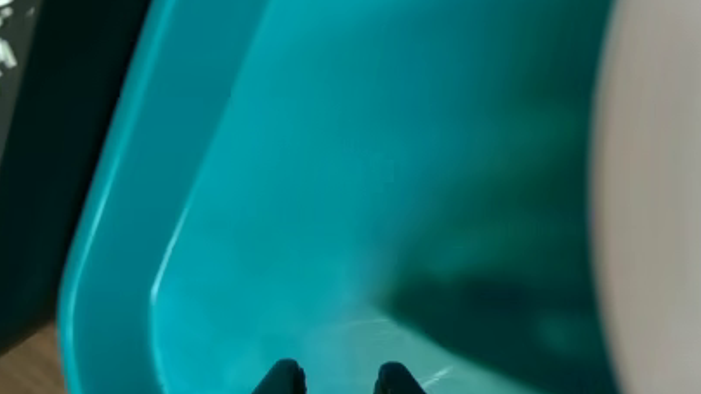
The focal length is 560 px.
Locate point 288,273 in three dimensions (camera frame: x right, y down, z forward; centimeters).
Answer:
(-1.4, 1.7, 12.4)

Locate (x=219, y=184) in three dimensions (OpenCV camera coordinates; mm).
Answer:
(-30, -3, 127)

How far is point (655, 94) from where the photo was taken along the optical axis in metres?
0.080

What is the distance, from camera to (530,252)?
0.101 meters

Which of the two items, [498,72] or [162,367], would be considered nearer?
[498,72]

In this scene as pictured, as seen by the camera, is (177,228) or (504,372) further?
(177,228)

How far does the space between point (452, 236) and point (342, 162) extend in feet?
0.086

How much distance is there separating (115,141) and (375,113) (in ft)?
0.180

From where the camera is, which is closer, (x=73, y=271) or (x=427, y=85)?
(x=427, y=85)

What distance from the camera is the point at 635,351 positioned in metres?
0.082

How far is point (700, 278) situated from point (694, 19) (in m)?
0.038

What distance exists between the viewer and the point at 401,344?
11.5cm

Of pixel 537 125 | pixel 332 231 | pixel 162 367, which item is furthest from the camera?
pixel 162 367

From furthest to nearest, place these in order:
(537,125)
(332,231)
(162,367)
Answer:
(162,367) > (332,231) > (537,125)

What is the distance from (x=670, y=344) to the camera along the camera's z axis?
8.5 centimetres

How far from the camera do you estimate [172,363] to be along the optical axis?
0.143 m

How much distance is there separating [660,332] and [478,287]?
31mm

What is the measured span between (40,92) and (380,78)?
6.1cm

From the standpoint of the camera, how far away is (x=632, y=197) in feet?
0.266

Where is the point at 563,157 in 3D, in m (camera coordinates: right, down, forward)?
(0.036, -0.007, 0.096)

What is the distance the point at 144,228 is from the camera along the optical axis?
131mm

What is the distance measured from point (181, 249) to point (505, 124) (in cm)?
8.1

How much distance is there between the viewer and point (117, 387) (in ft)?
0.462
